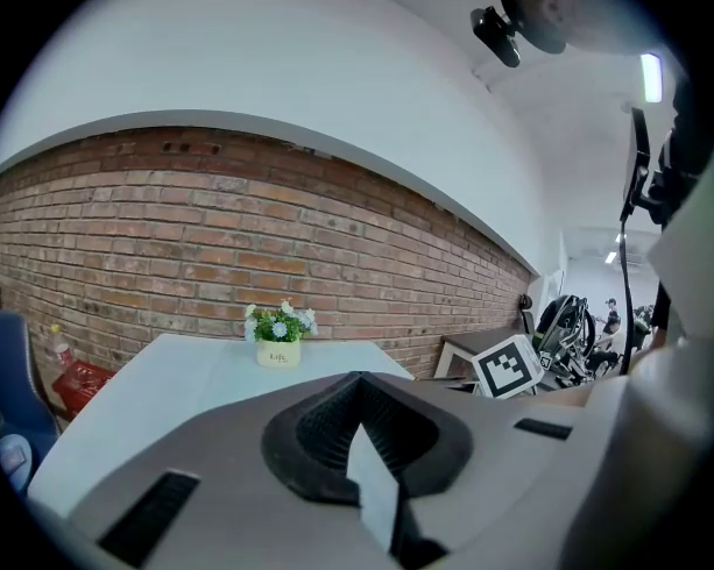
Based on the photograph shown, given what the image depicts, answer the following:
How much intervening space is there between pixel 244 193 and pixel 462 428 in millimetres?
663

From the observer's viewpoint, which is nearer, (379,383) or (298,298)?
(379,383)

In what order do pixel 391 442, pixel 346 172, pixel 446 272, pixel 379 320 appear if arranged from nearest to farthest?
1. pixel 391 442
2. pixel 346 172
3. pixel 379 320
4. pixel 446 272

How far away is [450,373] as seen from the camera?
0.940 meters

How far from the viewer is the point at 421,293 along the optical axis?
32.60 inches

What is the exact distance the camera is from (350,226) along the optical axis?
24.68 inches

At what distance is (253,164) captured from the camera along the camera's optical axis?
452 mm

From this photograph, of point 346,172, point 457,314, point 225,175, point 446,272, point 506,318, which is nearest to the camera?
point 225,175

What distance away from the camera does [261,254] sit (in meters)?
0.514

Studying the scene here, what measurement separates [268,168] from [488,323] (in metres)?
1.720

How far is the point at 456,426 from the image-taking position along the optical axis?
0.049 metres

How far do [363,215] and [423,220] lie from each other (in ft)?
1.028

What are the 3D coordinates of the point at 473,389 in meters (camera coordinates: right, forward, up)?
(0.147, 0.179, -0.131)

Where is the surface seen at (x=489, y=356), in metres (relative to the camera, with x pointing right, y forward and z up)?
(0.170, 0.185, -0.091)

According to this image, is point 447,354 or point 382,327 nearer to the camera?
point 382,327

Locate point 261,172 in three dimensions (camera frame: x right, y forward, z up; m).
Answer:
(-0.305, 0.469, 0.364)

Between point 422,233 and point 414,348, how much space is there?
58.5cm

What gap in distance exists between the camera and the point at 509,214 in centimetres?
92.5

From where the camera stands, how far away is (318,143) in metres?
0.453

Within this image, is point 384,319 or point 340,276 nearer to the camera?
point 340,276

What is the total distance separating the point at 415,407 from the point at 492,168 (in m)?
1.298

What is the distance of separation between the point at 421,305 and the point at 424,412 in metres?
0.834

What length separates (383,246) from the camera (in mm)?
699
